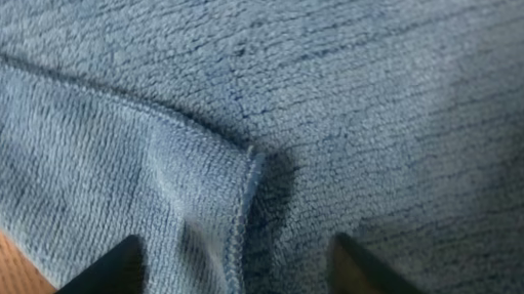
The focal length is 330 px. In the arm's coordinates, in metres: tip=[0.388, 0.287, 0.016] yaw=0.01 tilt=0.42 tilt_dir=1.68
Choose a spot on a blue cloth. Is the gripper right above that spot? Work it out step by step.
Blue cloth: at (118, 72)
Where the gripper would land: (235, 236)
Gap right in the image ≈ -0.042 m
Gap up in the image ≈ 0.058 m
Image right, in the arm's axes = (cos(yaw), sin(yaw)) = (cos(0.01), sin(0.01)) = (1.000, 0.010)
Image up, in the arm's axes = (-sin(yaw), cos(yaw)) = (-0.010, 1.000)
Move = gap right × image right + gap up × image up = -0.042 × (1.000, 0.010) + 0.058 × (-0.010, 1.000) = (-0.043, 0.058) m
Target = tip + move = (0.388, 0.287) + (-0.043, 0.058) = (0.345, 0.345) m
Length of the move = √((-0.043)² + 0.058²) = 0.072 m
Lined up (within 0.02 m)? 0.072 ≥ 0.02, so no
